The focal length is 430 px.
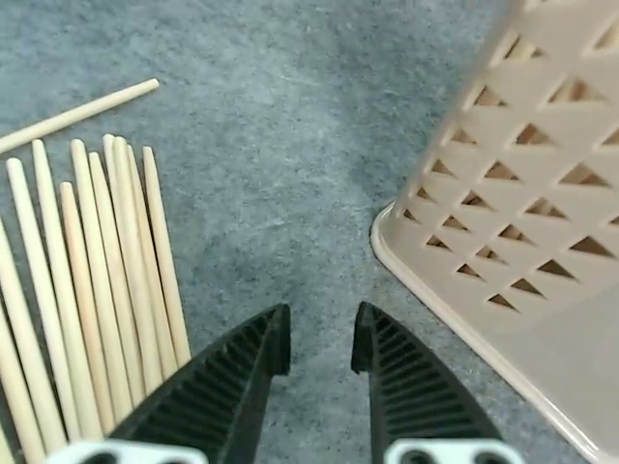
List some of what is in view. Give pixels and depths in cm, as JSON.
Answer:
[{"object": "loose chopsticks", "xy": [98, 272], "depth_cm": 16.7}]

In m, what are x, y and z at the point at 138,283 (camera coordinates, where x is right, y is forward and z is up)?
(-0.069, 0.167, -0.019)

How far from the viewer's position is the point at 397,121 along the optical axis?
241 millimetres

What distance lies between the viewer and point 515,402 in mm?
178

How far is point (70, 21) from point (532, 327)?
0.26 m

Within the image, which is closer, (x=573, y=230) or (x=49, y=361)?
(x=573, y=230)

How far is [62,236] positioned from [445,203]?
148 mm

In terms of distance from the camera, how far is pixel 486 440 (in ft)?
0.26

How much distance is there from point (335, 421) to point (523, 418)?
0.254 feet

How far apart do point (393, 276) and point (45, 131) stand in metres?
0.17

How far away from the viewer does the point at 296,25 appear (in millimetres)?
263

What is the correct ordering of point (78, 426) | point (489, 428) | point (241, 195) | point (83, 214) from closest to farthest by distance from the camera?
point (489, 428) < point (78, 426) < point (83, 214) < point (241, 195)

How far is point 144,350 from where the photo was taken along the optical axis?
15.7 cm

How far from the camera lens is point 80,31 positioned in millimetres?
227

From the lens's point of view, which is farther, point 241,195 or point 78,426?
point 241,195

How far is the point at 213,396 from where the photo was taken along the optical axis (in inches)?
3.57

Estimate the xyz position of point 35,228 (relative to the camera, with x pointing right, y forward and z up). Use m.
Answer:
(-0.112, 0.172, 0.002)

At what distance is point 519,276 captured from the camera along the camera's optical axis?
0.14 meters
